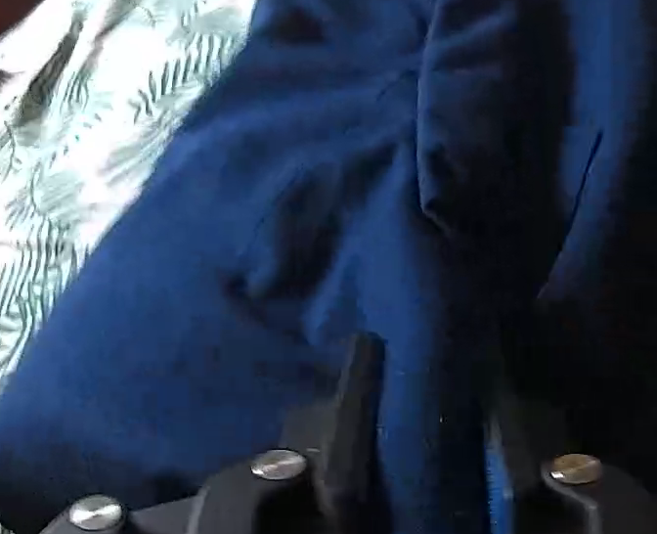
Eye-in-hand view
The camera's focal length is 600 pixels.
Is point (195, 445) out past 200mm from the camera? no
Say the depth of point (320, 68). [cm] around 22.0cm
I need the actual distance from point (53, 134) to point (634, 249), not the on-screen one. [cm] around 42.8cm
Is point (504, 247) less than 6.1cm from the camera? no
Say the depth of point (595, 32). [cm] around 19.1cm
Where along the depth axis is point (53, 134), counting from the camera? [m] around 0.433m
